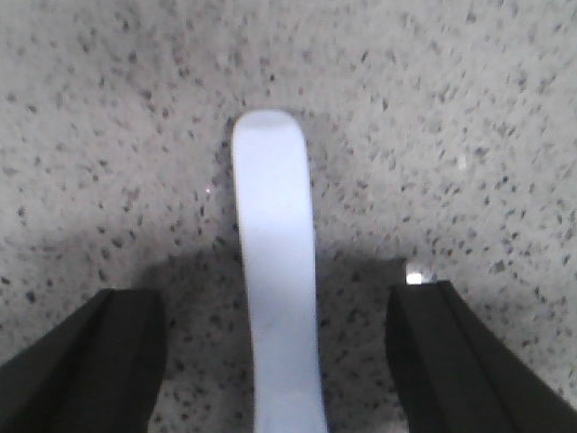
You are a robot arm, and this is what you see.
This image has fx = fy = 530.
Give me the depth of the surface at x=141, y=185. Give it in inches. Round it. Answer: around 5 inches
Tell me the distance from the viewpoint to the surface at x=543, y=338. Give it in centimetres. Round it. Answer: around 15 centimetres
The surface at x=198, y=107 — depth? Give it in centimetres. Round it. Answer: around 13 centimetres
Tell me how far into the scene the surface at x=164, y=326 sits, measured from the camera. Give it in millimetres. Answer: around 119 millimetres
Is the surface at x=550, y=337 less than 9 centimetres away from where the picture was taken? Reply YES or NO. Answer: NO
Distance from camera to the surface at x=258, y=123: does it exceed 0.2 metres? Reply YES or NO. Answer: NO
